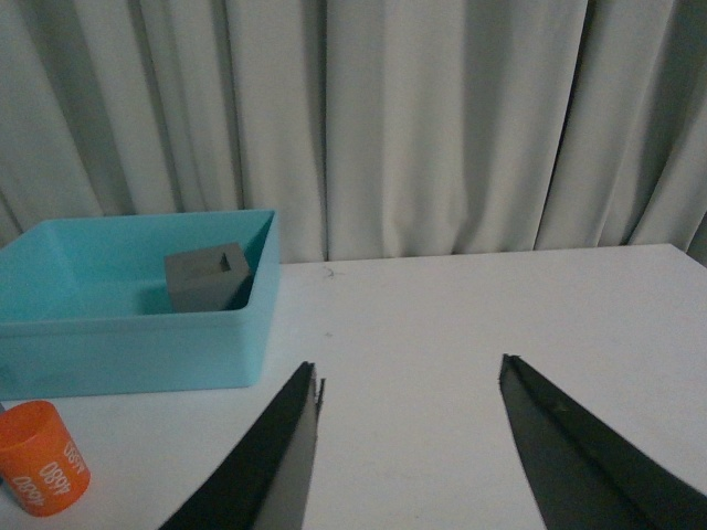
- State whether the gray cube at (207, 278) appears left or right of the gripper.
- Hmm, left.
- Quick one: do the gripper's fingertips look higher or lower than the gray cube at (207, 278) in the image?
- The gripper's fingertips are lower in the image.
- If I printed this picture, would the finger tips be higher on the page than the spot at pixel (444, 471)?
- Yes.
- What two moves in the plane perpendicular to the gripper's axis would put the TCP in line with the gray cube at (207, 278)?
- Move the gripper 169 millimetres left and 178 millimetres down.
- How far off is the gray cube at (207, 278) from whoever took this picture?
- Looks like 479 millimetres.
